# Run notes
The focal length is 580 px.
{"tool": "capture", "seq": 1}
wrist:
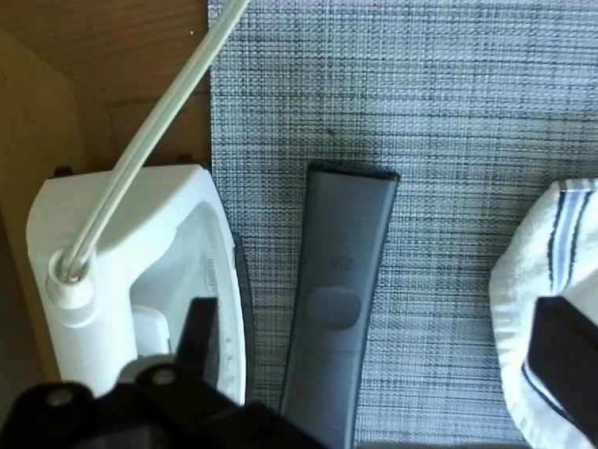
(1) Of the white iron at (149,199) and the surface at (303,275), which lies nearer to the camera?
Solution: The white iron at (149,199).
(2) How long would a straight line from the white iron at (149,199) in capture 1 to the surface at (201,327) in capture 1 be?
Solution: Approx. 15.6 cm.
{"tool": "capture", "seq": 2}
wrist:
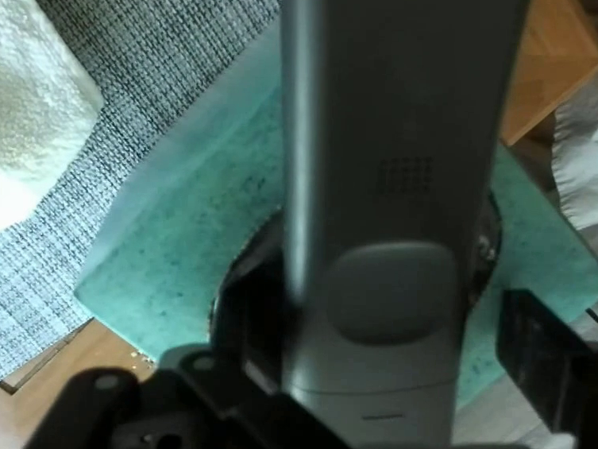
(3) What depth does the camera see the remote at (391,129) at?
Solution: Approx. 11.5 cm.
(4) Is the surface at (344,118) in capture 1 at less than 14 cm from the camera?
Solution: No.
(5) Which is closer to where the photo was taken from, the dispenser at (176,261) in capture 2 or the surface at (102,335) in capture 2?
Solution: The dispenser at (176,261) in capture 2.
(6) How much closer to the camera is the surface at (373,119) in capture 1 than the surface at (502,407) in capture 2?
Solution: 15.9 cm.
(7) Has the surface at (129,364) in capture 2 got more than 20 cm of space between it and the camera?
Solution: Yes.
